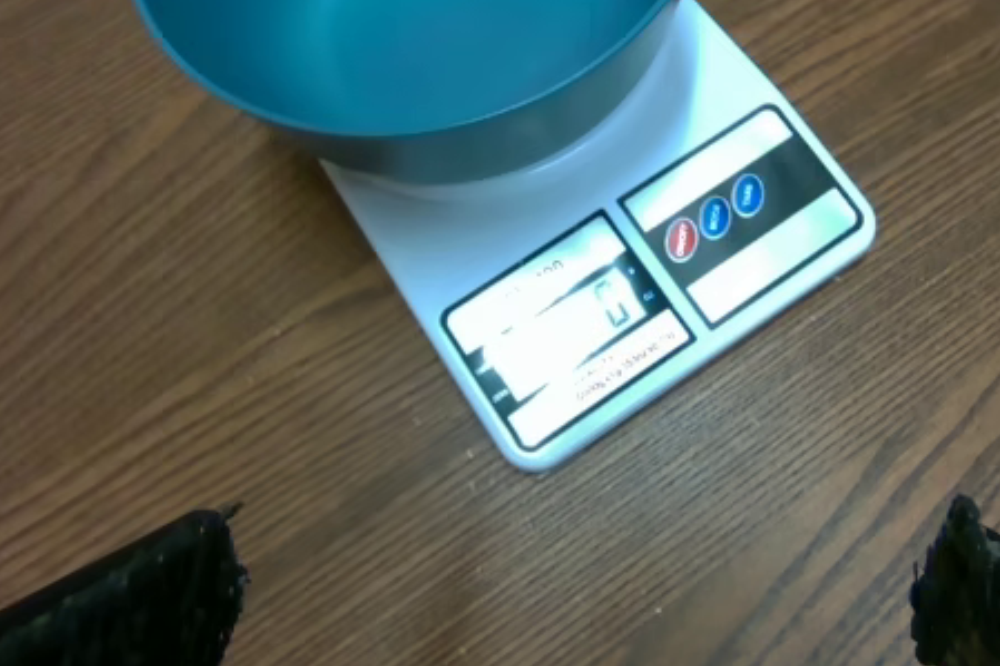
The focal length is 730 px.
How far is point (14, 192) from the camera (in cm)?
29.8
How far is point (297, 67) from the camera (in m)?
0.249
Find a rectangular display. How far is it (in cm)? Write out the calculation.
Location: (569, 328)
Edge pixels: (482, 386), (647, 273)
Size in pixels = sqrt((647 - 482)^2 + (386 - 273)^2) = 200 px
Real size ≈ 6.7 cm
Depth = focal length * real size / size in pixels = 730 * 6.7 / 200 = 24.5 cm
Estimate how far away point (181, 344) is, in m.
0.270
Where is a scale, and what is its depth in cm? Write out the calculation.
Location: (586, 270)
Edge pixels: (423, 326), (782, 95)
Size in pixels = sqrt((782 - 423)^2 + (326 - 95)^2) = 427 px
Real size ≈ 15.2 cm
Depth = focal length * real size / size in pixels = 730 * 15.2 / 427 = 26.0 cm
